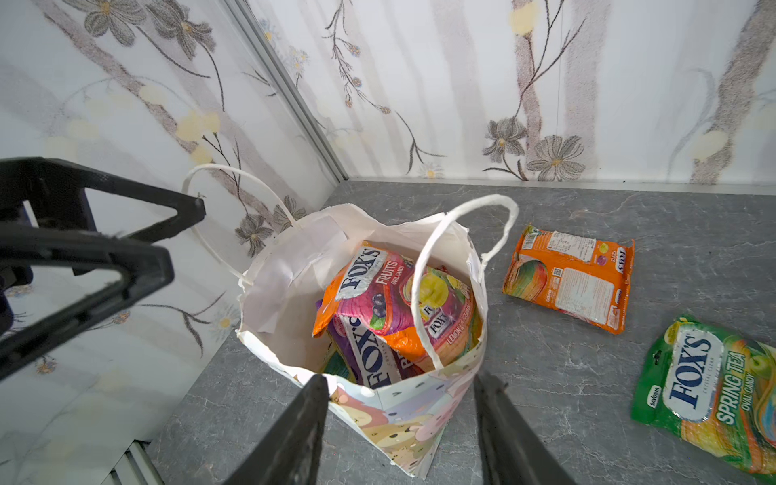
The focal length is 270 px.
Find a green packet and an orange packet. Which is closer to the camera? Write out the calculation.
Green packet: at (713, 390), depth ≈ 27.2 cm
Orange packet: at (567, 281), depth ≈ 39.3 cm
Depths: 27.2 < 39.3
Closer to the camera: green packet
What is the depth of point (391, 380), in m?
0.243
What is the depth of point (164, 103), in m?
0.516
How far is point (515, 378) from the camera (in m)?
0.369
